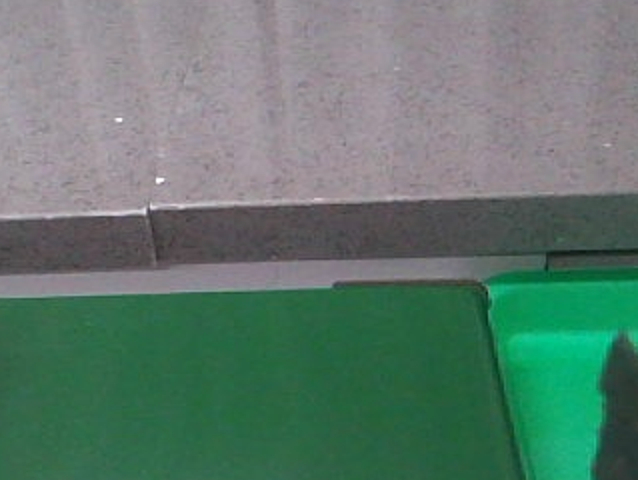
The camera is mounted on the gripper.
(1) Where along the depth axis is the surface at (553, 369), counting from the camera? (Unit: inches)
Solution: 22 in
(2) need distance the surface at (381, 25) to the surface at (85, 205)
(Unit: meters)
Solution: 0.30 m
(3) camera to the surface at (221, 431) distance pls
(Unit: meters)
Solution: 0.45 m
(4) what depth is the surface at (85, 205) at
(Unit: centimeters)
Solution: 56 cm
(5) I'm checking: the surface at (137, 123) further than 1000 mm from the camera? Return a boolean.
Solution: false
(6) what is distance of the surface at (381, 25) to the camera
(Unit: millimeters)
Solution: 747 mm
